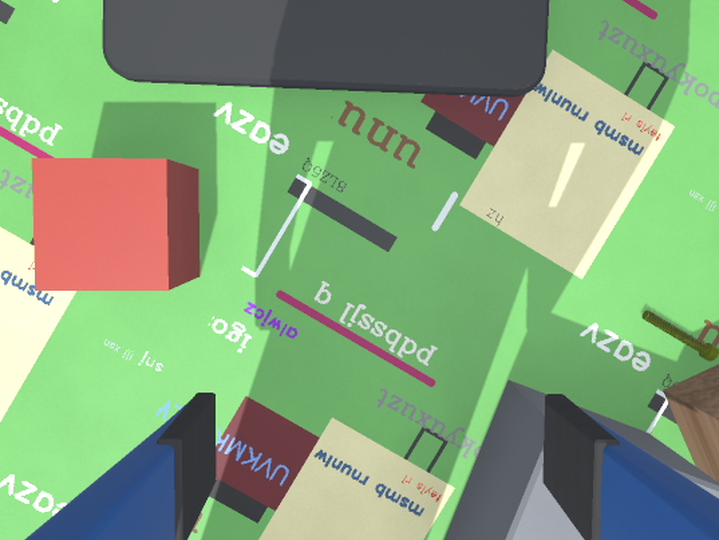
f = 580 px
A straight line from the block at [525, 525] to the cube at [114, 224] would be 15.4 cm long.
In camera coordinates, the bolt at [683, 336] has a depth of 22.1 cm.
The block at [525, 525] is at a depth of 17.9 cm.
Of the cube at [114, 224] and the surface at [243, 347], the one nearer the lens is the cube at [114, 224].
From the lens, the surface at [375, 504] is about 22.8 cm away.
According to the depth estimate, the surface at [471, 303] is 22.2 cm from the camera.
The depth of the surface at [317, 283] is 22.0 cm.
